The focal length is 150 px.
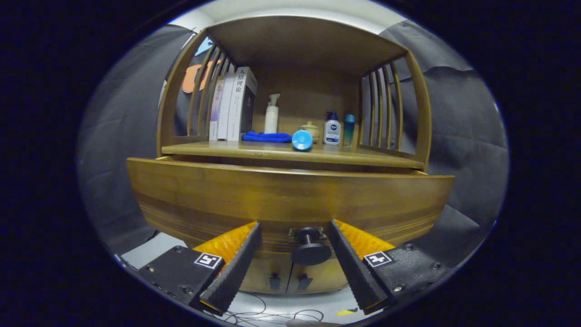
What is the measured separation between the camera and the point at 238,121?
14.41 inches

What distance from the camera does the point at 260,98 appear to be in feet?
1.62

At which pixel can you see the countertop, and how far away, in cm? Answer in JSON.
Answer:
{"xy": [218, 148], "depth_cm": 20.2}

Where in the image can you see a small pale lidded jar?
(310, 129)

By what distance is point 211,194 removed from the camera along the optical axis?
13.4 centimetres

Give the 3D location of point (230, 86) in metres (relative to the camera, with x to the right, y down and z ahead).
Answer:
(-0.187, -0.267, 0.333)

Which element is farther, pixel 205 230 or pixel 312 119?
pixel 312 119

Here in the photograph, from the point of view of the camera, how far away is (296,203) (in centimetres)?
14.0

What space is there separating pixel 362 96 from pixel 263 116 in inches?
16.37

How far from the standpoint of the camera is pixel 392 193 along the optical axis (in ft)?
0.48

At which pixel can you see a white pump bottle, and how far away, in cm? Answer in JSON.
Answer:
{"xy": [271, 114], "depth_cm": 47.6}

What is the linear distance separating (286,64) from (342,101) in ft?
0.96

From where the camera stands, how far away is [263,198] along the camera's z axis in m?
0.14

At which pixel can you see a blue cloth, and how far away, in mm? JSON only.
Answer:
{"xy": [266, 136], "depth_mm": 406}

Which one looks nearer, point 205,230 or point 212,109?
point 205,230

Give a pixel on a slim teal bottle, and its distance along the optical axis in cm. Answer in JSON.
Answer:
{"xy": [349, 129], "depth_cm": 52.5}

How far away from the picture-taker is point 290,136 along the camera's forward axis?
430 millimetres

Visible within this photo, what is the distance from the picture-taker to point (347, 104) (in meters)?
0.52

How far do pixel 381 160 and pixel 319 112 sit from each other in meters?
0.39

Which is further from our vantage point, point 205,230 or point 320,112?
point 320,112

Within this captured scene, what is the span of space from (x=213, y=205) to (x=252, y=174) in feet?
0.21

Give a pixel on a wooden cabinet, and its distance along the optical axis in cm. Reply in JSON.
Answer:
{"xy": [290, 200], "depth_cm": 13.8}

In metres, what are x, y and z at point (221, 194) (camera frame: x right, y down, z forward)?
(-0.075, 0.033, 0.134)
